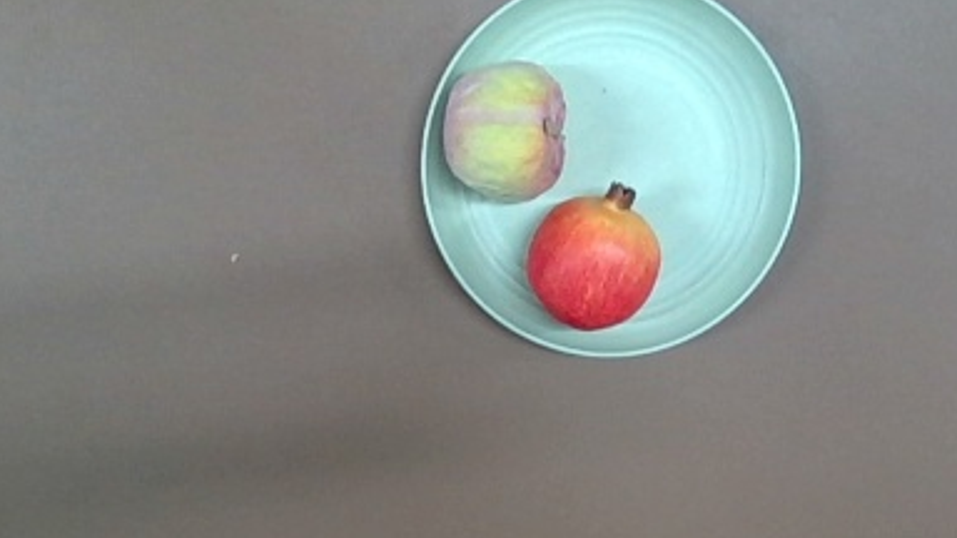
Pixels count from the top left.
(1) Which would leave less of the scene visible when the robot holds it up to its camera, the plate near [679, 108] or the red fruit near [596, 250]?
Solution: the plate
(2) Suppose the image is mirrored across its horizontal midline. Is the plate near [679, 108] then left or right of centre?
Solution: right
